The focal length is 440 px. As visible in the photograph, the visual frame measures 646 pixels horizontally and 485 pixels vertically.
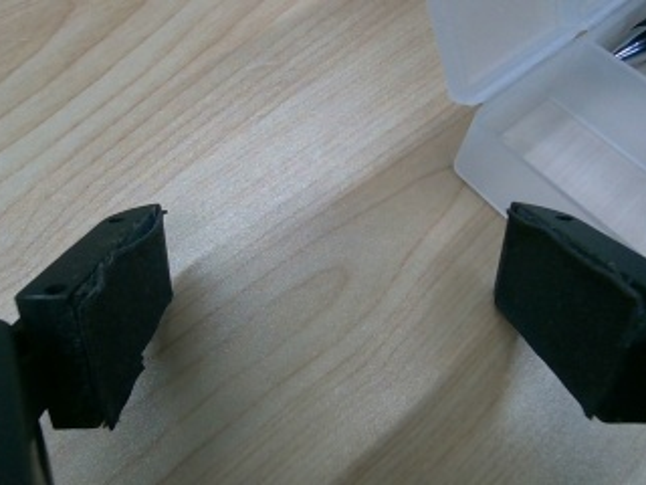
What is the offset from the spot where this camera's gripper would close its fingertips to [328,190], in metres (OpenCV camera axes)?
(-0.004, -0.020, 0.001)

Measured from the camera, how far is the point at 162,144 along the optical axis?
11.7 cm

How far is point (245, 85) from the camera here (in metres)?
0.128

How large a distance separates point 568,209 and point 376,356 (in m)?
0.056

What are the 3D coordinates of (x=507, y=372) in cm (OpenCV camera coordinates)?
(4.0, 2.9, 9.8)

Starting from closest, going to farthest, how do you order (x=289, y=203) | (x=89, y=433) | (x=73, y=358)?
1. (x=73, y=358)
2. (x=89, y=433)
3. (x=289, y=203)

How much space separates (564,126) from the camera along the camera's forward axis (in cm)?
12.6

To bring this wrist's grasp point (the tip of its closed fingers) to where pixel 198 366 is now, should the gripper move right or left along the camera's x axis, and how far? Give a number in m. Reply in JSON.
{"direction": "left", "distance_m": 0.033}

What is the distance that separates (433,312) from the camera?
0.103m

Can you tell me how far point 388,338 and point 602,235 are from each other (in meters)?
0.046

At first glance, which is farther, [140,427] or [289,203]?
[289,203]

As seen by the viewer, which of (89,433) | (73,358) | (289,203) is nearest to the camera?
(73,358)

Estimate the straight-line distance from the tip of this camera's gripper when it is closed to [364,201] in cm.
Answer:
1.8

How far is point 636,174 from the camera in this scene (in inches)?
4.72

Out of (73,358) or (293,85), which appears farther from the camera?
(293,85)

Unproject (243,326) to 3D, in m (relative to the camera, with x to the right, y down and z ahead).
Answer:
(-0.018, 0.019, 0.099)

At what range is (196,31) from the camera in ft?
0.445

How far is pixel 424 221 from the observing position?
0.369ft

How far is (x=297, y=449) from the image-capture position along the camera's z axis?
89mm

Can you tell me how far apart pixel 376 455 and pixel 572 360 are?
0.137 feet

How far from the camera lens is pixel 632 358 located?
63 millimetres

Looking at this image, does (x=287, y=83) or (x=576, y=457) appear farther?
(x=287, y=83)

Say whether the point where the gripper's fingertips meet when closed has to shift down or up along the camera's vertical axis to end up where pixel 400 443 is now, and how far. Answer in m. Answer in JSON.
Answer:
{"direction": "down", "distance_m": 0.035}

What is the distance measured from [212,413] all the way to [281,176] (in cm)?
6.0

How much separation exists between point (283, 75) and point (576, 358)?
0.104 meters

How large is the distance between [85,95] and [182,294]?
2.71 inches

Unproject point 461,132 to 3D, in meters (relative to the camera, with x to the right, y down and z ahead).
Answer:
(0.039, -0.031, 0.125)
